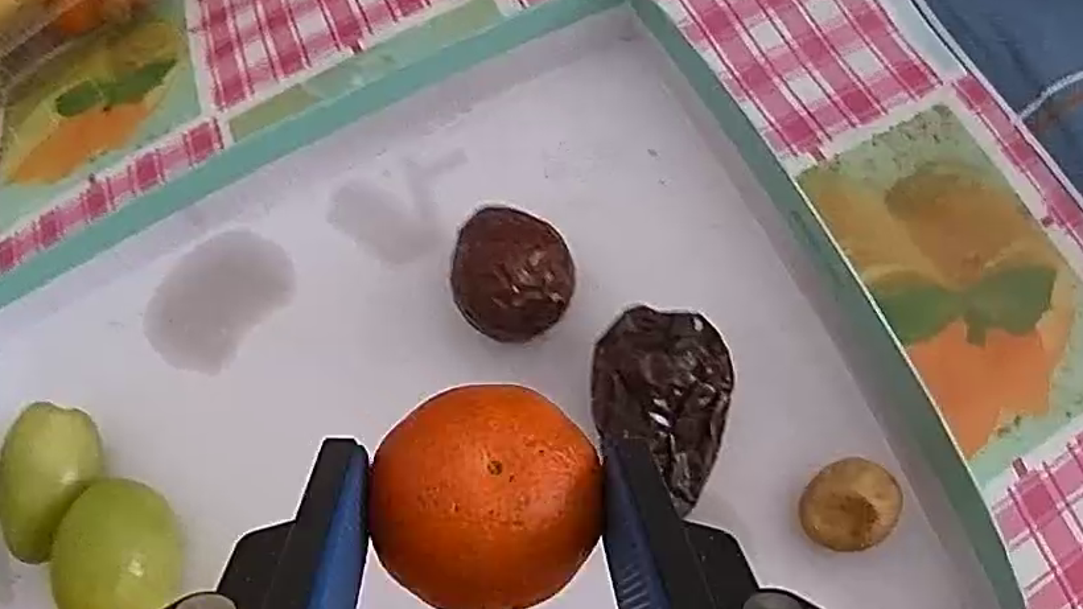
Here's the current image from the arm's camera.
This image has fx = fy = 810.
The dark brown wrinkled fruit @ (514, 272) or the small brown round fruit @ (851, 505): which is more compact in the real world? The small brown round fruit.
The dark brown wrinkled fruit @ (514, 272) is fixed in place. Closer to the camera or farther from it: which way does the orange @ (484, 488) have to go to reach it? Farther.
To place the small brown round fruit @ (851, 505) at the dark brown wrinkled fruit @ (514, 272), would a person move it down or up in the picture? Up.
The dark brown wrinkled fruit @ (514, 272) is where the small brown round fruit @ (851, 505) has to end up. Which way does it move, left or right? Left.
